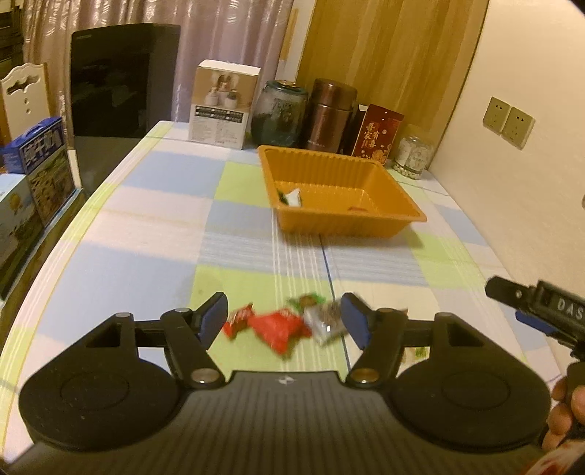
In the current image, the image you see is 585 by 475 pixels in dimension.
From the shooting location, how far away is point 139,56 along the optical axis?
591 mm

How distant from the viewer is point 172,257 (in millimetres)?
334

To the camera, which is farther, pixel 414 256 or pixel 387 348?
pixel 414 256

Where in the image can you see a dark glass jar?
(280, 113)

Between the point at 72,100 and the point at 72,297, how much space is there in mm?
805

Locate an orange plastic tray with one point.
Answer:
[399, 216]

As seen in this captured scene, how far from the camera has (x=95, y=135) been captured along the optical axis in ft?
2.40

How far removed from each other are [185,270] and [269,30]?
1395 mm

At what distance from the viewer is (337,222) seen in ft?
1.36

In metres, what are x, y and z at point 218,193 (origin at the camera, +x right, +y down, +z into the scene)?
(-0.117, -0.067, 0.466)

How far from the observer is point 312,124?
64.0cm

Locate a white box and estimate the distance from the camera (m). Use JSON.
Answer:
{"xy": [221, 106], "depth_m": 0.549}

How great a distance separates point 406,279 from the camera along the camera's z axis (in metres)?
0.40

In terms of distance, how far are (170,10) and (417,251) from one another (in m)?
1.66

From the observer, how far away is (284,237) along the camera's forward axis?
418mm

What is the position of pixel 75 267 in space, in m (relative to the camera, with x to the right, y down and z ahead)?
(-0.268, 0.046, 0.272)

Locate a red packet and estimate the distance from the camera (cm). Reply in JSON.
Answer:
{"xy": [278, 327], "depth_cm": 26.2}

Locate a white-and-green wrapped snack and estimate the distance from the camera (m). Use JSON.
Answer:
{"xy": [291, 197], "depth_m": 0.477}

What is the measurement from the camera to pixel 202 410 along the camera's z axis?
4.7 centimetres

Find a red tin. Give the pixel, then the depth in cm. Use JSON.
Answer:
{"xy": [378, 135], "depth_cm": 65.6}

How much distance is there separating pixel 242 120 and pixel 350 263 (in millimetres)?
396

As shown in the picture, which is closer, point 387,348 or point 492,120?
point 387,348

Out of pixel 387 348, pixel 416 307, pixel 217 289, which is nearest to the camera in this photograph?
pixel 387 348
